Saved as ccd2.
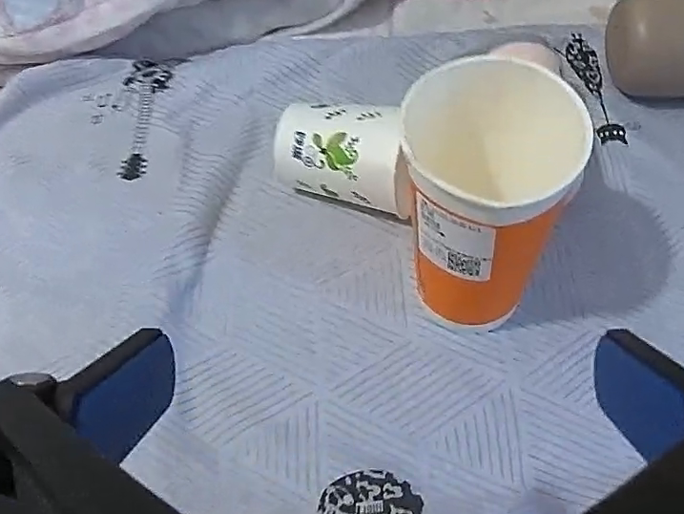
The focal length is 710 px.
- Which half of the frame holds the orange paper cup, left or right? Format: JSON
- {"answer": "right"}
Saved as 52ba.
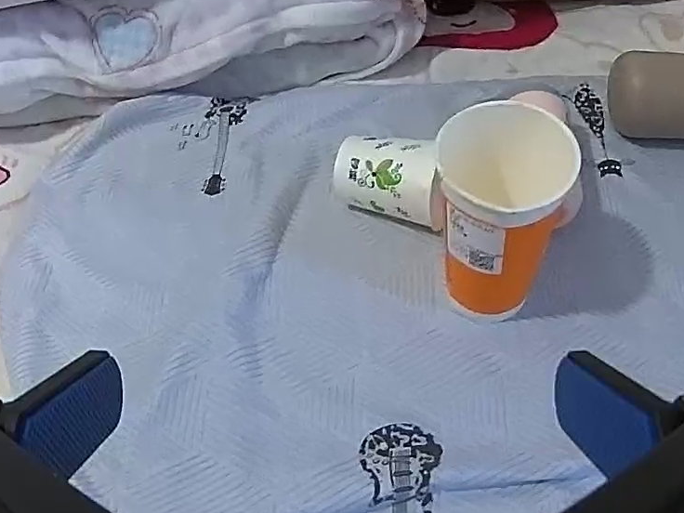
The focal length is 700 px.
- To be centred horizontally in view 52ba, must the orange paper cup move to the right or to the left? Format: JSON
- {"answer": "left"}
